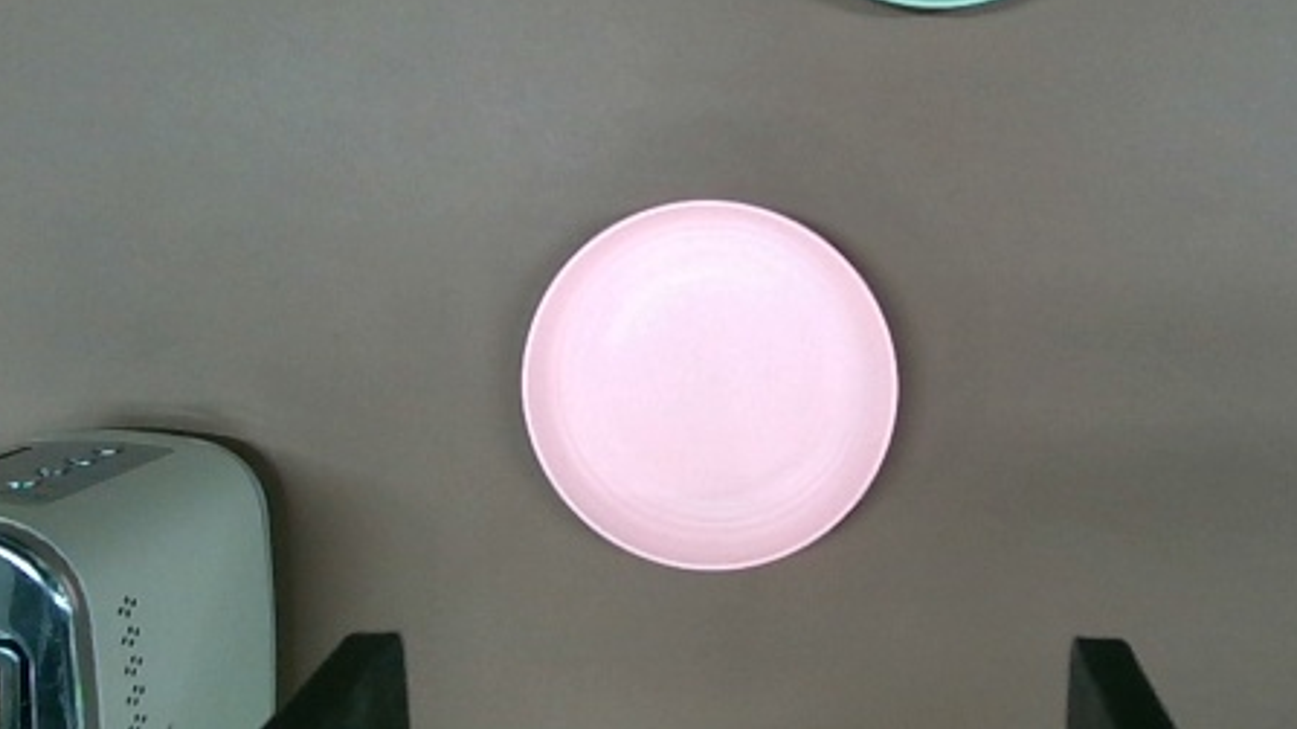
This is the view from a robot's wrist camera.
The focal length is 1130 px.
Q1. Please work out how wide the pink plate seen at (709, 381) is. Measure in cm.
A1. 19.9

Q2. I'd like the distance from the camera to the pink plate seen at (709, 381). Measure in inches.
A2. 24.3

